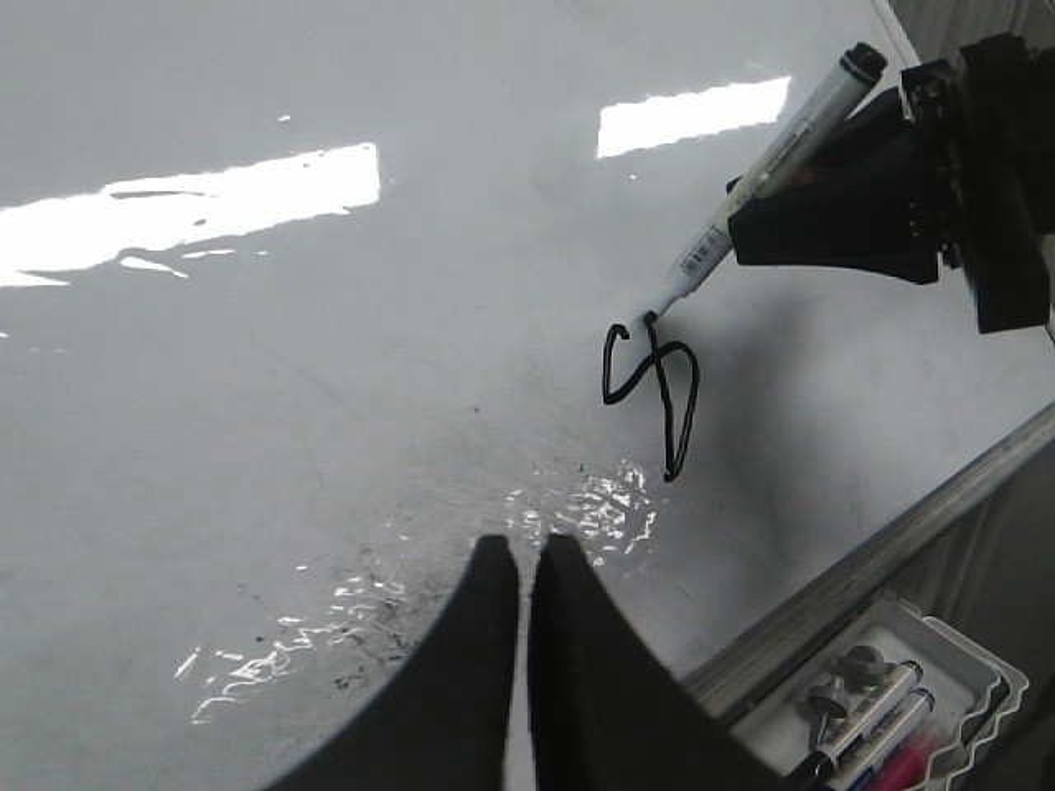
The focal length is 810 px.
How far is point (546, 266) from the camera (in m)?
0.342
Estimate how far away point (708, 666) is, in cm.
31.8
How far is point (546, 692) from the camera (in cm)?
8.7
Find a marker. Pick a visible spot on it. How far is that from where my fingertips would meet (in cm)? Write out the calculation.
Where the fingertips would meet: pixel (526, 593), depth ≈ 11.6 cm
Marker: pixel (848, 83), depth ≈ 27.9 cm
Ahead = object depth − fingertip depth = 27.9 − 11.6 = 16.3 cm
Right of the fingertips ≈ 10.9 cm
Down from the fingertips ≈ -12.8 cm
Straight-line distance = √(ahead² + right² + down²) = √(16.3² + 10.9² + (-12.8)²) = 23.4 cm
